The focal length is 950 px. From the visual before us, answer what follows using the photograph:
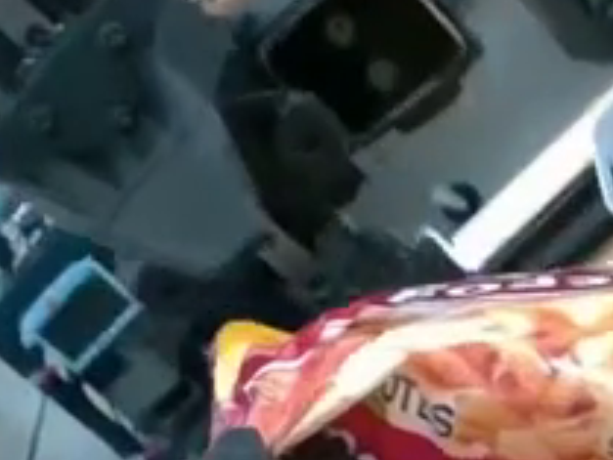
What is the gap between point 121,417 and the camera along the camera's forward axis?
2.813 m

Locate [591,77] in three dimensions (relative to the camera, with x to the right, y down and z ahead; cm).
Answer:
(82.0, -44.3, 299.1)

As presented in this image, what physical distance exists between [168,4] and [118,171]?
0.040 m

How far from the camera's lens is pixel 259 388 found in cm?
10.9

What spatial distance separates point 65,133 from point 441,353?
0.421 ft

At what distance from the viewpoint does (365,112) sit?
0.276 metres

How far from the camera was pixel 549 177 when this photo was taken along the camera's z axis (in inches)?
31.57

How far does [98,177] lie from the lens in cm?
20.1

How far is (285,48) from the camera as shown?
0.265 meters

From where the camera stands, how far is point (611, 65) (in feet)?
9.682

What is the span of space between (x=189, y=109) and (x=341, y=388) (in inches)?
4.17

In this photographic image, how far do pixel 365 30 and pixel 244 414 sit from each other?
6.86 inches

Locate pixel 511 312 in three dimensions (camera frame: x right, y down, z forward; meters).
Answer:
(0.023, 0.010, 0.112)

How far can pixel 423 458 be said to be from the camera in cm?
10.0

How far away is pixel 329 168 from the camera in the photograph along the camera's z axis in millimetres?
258

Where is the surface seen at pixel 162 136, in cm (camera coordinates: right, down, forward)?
(-3.0, -1.9, 19.6)
